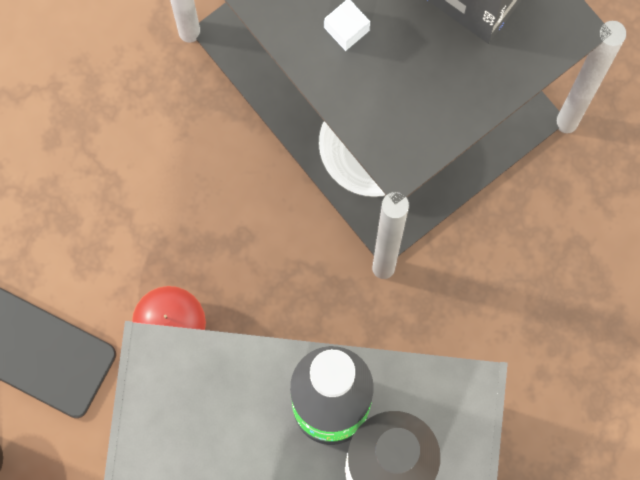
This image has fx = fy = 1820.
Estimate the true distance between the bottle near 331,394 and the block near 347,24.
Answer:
0.37 meters
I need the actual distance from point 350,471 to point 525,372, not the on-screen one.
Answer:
0.47 meters
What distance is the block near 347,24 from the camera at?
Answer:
1.46 meters
